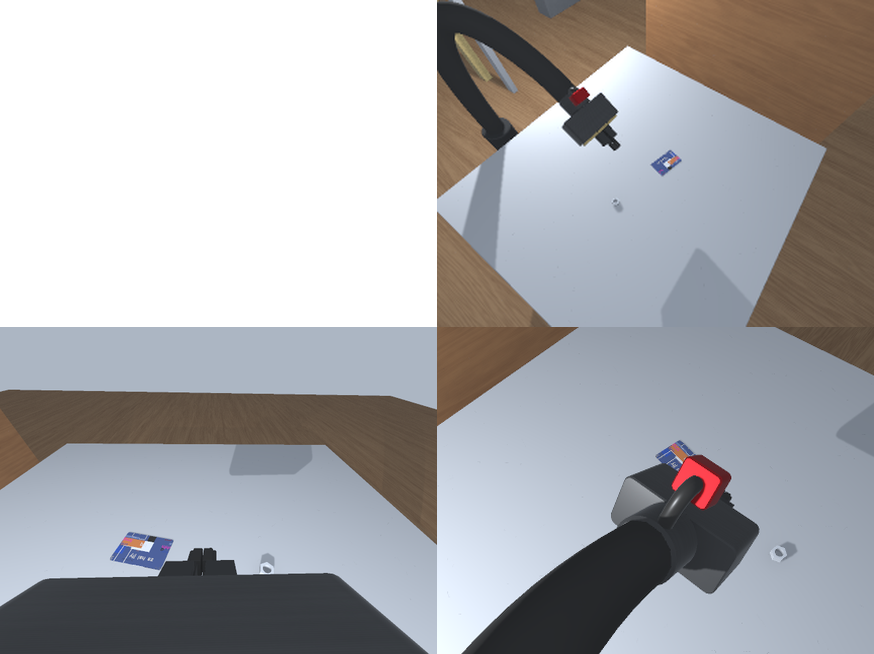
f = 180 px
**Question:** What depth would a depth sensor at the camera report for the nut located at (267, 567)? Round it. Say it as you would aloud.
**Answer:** twenty-seven centimetres

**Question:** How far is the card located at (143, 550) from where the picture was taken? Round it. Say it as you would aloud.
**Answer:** twenty-nine centimetres

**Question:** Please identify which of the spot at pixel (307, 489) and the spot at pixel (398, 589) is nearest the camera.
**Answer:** the spot at pixel (398, 589)

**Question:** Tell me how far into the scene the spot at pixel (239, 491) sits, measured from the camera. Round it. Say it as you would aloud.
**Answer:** forty-one centimetres

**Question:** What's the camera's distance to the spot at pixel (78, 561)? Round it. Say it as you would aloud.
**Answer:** twenty-seven centimetres

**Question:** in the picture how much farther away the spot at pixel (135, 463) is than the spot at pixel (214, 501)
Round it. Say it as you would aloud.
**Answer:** eleven centimetres

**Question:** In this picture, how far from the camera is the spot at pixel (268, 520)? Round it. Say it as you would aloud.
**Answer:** thirty-four centimetres

